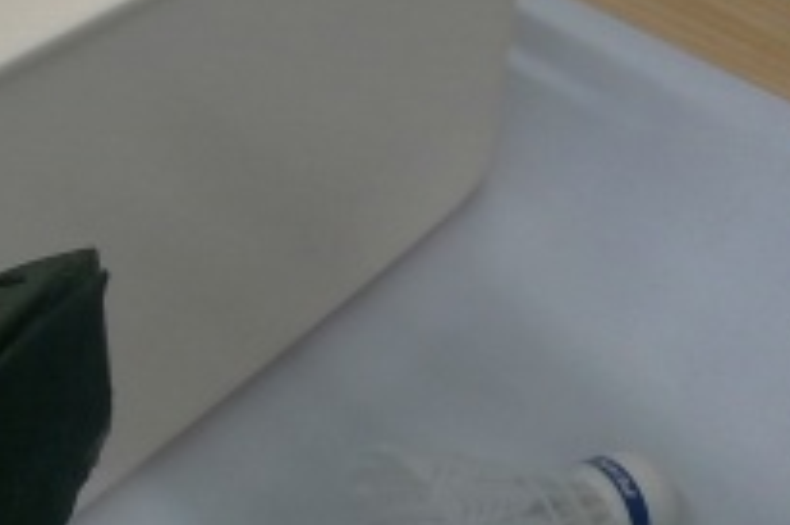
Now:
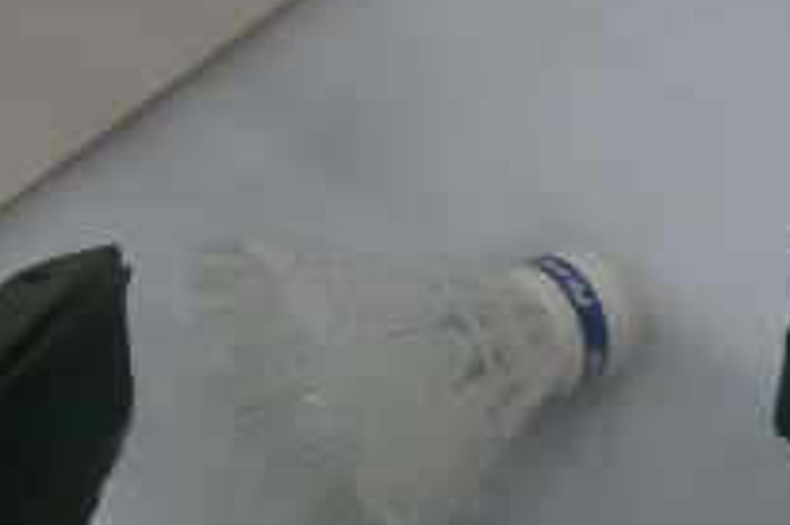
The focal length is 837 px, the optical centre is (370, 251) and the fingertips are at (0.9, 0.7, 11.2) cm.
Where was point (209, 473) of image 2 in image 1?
out of view
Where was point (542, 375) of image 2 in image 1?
out of view
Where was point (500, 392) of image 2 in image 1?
out of view
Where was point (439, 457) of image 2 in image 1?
out of view
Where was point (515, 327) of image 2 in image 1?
[581, 512]
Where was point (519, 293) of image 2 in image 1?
[583, 486]
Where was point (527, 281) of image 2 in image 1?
[588, 477]
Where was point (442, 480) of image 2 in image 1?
out of view
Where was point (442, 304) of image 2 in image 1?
[528, 498]
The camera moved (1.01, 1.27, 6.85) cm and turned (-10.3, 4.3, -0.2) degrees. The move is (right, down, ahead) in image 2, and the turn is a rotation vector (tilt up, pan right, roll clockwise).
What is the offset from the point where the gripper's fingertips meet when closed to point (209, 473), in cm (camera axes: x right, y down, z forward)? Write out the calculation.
In image 1: out of view, so can't triangulate
Depth by eye: about 15.6 cm
Right of the camera = (x - centre x) * depth / focal length = (209 - 370) * 15.6 / 837 = -3.0 cm
Down from the camera = (y - centre y) * depth / focal length = (473 - 251) * 15.6 / 837 = 4.1 cm
Offset = (right, down, depth) - fingertips = (-3.0, 4.1, 15.6) - (0.9, 0.7, 11.2) = (-3.9, 3.4, 4.4) cm
Between the fingers? no
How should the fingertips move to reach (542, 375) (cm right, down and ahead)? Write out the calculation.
In image 1: out of view, so can't triangulate
Depth by eye: about 14.3 cm
Right of the camera = (x - centre x) * depth / focal length = (542 - 370) * 14.3 / 837 = 2.9 cm
Down from the camera = (y - centre y) * depth / focal length = (375 - 251) * 14.3 / 837 = 2.1 cm
Offset = (right, down, depth) - fingertips = (2.9, 2.1, 14.3) - (0.9, 0.7, 11.2) = (2.0, 1.4, 3.1) cm
Between the fingers? no
